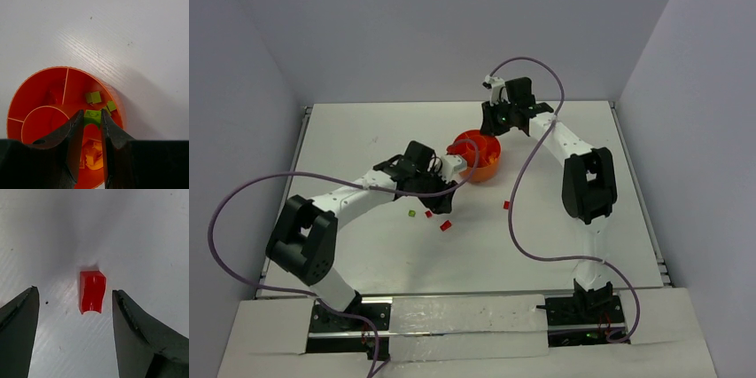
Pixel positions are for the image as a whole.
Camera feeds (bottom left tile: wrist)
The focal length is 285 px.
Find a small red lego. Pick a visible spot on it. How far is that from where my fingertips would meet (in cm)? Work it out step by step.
Where the fingertips would meet: at (74, 293), depth ≈ 14.9 cm
Small red lego: at (91, 291), depth ≈ 21.1 cm
Forward = object depth − fingertip depth = 21.1 − 14.9 = 6.2 cm
Right of the fingertips ≈ 1.0 cm
Down from the fingertips ≈ 0.5 cm
Straight-line distance = √(forward² + right² + down²) = √(6.2² + 1.0² + 0.5²) = 6.3 cm
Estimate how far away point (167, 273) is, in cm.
23.4
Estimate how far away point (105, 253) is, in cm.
21.9
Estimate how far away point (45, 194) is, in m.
0.200
